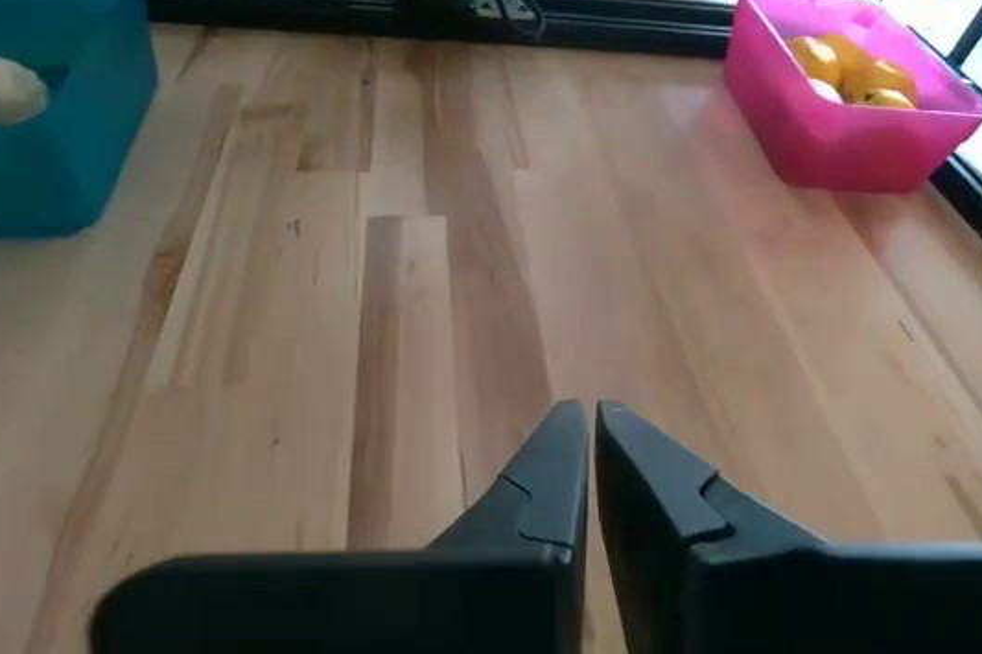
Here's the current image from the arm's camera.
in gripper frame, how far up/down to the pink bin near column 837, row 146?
1.1 inches up
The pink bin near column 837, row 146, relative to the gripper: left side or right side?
right
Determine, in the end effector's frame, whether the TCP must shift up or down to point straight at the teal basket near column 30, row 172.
up
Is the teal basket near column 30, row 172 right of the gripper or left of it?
left
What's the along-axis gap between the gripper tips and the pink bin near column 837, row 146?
12.2 inches
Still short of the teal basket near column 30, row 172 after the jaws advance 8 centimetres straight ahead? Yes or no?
yes
